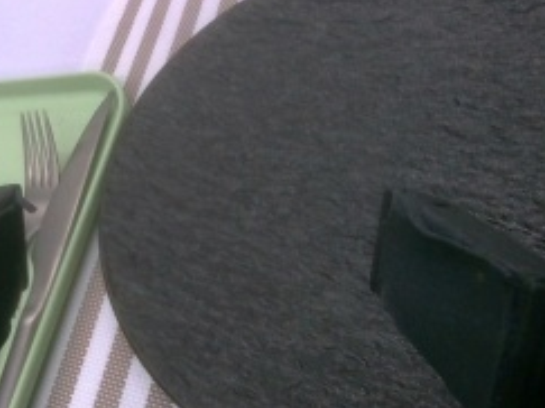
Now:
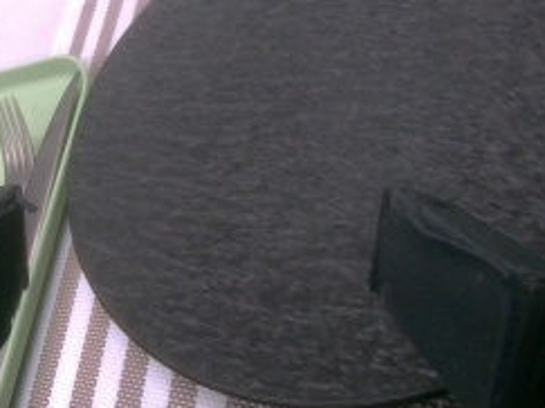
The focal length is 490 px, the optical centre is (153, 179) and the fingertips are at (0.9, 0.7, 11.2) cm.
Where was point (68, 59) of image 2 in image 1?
[102, 76]
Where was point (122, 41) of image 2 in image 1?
[166, 69]
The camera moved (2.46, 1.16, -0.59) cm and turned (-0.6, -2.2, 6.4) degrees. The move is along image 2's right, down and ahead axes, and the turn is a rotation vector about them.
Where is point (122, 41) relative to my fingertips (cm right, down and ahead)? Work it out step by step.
Same point in image 1: (166, 69)
Lens distortion: small
Corrected for the turn = (166, 69) rotated by (0.6, 2.2, -6.4) degrees = (172, 62)
Shift in x = 172 - 122 = 50 px
Pixels from centre = 172 - 153 = 19 px
Depth = (focal length * move right - pixels from centre * move ahead) / shift = (490 * 2.46 - 19 * (-0.59)) / 50 = (1205.4 - (-11.21)) / 50 = 1216.61 / 50 = 24.3 cm
Right of the camera = (x - centre x) * depth / focal length = (122 - 153) * 24.3 / 490 = -1.5 cm
Down from the camera = (y - centre y) * depth / focal length = (41 - 179) * 24.3 / 490 = -6.8 cm
From the fingertips = (right, down, depth) - fingertips = (-1.5, -6.8, 24.3) - (0.9, 0.7, 11.2) = (-2.4, -7.5, 13.1) cm
Between the fingers? no
